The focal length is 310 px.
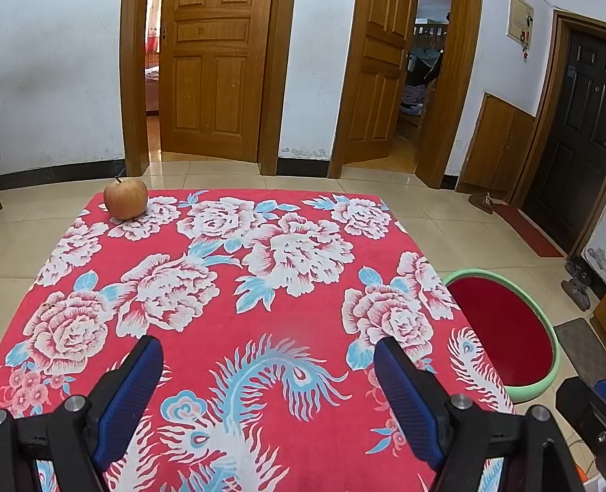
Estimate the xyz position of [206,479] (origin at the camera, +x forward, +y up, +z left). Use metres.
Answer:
(0.166, -0.169, 0.065)

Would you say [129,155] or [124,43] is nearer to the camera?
[124,43]

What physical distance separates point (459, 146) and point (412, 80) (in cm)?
227.0

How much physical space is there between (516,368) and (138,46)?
2141 millimetres

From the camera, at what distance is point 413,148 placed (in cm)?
310.1

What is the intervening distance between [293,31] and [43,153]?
1.78m

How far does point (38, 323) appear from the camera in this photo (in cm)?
23.2

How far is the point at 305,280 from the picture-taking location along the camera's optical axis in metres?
0.37

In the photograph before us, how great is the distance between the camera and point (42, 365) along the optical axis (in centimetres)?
19.7

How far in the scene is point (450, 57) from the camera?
1796mm

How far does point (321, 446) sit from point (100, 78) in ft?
6.51

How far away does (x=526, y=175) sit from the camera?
7.443 feet

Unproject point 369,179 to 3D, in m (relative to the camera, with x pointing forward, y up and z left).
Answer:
(2.196, 0.490, -0.494)

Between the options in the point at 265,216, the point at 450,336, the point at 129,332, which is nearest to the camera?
the point at 129,332

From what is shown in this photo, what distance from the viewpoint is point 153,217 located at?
1.412ft

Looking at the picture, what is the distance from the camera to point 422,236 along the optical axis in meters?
1.64

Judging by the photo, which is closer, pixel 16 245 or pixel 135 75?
pixel 16 245

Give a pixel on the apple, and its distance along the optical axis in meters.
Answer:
[126, 197], 0.388 meters
